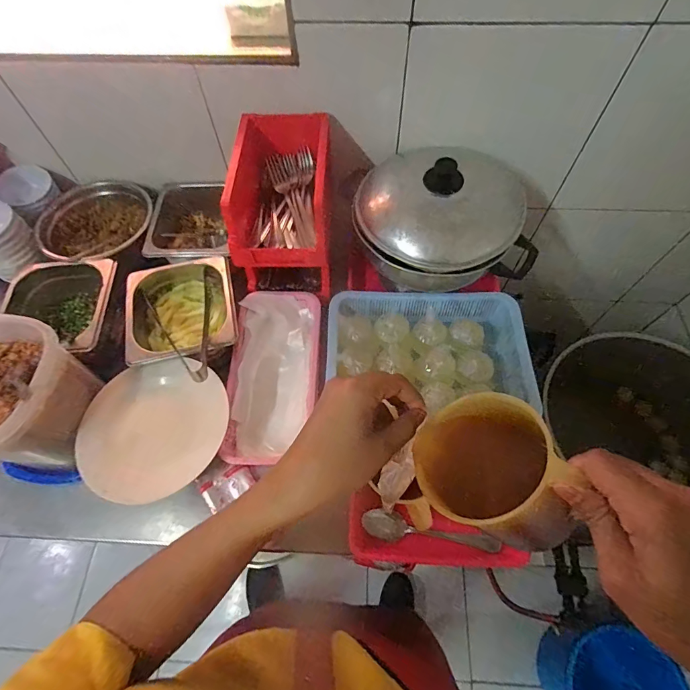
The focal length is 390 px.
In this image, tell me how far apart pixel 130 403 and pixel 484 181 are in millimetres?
590

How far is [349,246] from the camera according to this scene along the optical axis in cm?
68.9

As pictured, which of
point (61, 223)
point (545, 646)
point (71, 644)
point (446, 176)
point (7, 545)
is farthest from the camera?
point (7, 545)

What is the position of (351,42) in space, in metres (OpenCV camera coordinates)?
(0.012, -0.556, 0.724)

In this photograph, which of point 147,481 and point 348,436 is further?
point 147,481

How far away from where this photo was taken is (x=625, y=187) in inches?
32.31

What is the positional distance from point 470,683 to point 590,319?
1.067 metres

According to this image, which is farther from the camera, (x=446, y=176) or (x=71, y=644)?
(x=446, y=176)

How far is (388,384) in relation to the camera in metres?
0.304

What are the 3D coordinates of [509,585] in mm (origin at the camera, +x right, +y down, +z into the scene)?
(454, 666, 1090)

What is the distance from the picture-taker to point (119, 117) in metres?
0.758

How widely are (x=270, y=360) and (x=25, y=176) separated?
583 mm

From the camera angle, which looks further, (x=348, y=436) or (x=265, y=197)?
(x=265, y=197)

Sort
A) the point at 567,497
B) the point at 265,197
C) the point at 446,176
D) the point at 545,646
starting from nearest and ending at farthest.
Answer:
the point at 567,497 < the point at 446,176 < the point at 265,197 < the point at 545,646

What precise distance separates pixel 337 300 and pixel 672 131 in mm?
714

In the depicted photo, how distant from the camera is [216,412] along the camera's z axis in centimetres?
52.3

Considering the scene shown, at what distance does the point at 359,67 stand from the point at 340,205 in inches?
12.43

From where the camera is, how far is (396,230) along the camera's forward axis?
0.548 meters

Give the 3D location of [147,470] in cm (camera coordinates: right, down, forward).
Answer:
(-25.1, 15.9, 50.0)

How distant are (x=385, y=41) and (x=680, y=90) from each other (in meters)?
0.541

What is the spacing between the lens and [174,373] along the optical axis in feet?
1.831

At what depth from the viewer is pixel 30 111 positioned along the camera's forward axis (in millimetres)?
654

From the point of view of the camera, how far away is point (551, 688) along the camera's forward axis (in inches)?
40.06
